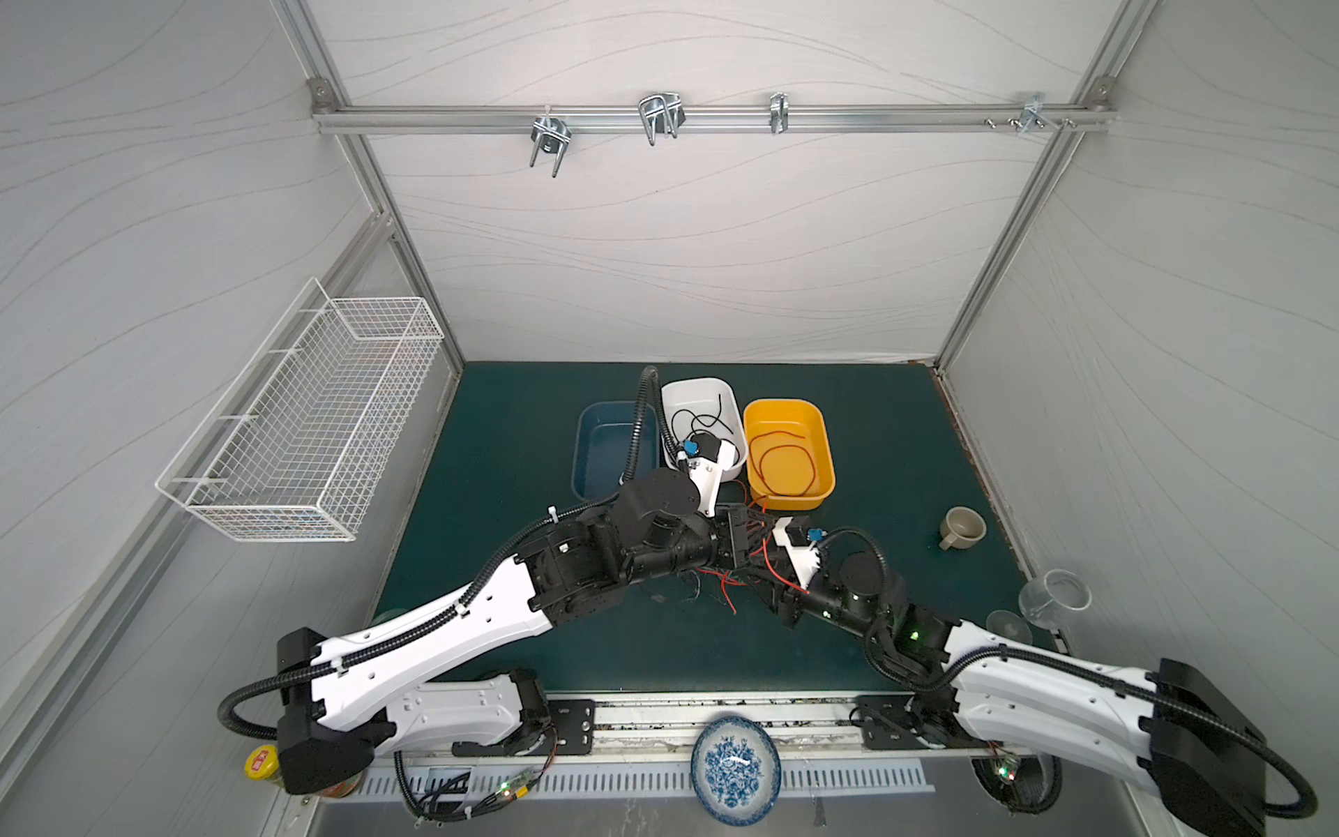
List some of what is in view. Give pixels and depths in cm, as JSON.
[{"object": "red cable in yellow bin", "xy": [759, 464], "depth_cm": 105.0}, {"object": "beige mug", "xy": [961, 527], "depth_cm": 95.5}, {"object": "clear glass jar", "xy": [1040, 605], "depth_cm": 72.2}]
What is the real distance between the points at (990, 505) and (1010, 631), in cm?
25.2
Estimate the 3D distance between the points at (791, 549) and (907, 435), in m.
0.567
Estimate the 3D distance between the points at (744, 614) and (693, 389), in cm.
46.5
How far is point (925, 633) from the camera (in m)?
0.610
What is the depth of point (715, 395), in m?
1.135
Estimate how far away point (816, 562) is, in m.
0.683
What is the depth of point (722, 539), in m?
0.546
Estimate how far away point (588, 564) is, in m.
0.458
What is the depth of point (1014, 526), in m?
1.022
